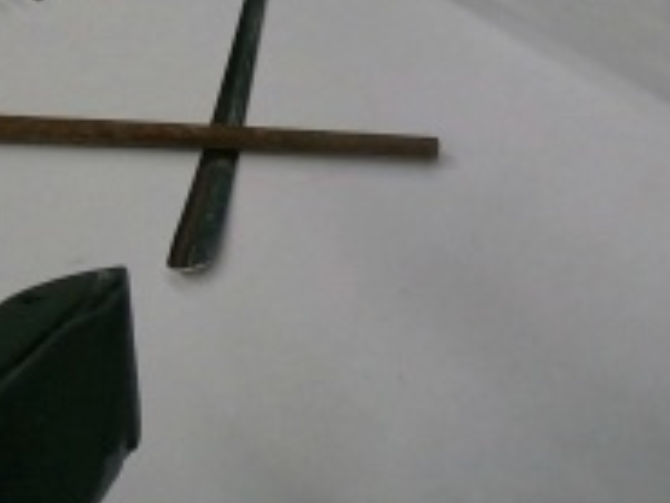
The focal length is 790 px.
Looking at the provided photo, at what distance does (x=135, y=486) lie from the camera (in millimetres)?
146

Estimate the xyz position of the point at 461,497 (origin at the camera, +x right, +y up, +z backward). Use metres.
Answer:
(0.022, -0.042, -0.135)

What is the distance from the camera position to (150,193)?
7.51 inches

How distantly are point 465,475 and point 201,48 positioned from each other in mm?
140

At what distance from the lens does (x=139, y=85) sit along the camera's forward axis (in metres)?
0.215

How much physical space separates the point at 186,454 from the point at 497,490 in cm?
5.7

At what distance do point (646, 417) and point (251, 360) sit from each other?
0.076 m

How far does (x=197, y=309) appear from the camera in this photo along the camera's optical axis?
0.168 metres

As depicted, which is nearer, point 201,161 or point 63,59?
point 201,161

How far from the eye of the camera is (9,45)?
0.770 ft

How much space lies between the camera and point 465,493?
135 mm

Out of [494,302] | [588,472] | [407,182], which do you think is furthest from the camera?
[407,182]

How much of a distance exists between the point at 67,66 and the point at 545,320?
5.89 inches

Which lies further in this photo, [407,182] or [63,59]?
[63,59]

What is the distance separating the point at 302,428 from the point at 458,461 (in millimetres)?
29

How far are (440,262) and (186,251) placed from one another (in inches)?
2.16

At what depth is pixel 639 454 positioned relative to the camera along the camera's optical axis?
0.134m

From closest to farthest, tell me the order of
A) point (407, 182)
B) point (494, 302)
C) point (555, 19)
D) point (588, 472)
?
point (588, 472) < point (494, 302) < point (407, 182) < point (555, 19)

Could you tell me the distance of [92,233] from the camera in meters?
0.185

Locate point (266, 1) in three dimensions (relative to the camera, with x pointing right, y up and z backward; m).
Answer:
(-0.019, 0.072, -0.230)

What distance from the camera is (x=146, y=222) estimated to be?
185 mm

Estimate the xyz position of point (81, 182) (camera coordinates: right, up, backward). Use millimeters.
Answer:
(-60, 17, -196)

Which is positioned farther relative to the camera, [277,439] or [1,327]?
[277,439]
